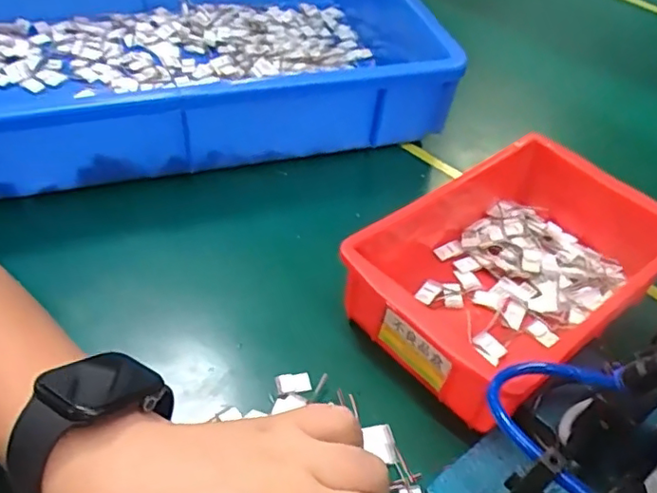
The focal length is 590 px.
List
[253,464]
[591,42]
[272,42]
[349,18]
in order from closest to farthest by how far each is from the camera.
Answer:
[253,464] → [272,42] → [349,18] → [591,42]

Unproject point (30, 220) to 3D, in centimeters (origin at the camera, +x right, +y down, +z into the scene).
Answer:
(-20.5, -1.6, 41.0)

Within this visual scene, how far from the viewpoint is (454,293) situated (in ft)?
1.296

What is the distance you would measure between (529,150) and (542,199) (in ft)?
0.142

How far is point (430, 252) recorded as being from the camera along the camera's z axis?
0.423 m

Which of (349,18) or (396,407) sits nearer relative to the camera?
(396,407)

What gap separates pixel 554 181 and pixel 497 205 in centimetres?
4.6

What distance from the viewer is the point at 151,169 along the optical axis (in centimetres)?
45.1

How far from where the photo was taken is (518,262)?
0.414m

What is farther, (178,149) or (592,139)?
(592,139)

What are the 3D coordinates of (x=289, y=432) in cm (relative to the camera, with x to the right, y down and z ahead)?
(-1.7, 8.0, 24.2)

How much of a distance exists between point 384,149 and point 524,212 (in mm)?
132

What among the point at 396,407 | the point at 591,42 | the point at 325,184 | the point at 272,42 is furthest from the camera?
the point at 591,42

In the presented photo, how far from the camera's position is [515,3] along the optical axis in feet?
2.668

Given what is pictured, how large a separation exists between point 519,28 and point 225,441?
0.742 metres

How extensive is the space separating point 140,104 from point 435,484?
29.3cm

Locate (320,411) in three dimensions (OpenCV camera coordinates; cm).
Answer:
(-0.4, 7.4, 25.6)

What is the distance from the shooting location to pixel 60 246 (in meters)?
0.401

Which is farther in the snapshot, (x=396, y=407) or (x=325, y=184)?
(x=325, y=184)

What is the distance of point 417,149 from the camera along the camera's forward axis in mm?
521

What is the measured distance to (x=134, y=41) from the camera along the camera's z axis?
575 millimetres

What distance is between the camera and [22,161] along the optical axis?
1.332ft

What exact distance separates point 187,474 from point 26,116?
262 millimetres
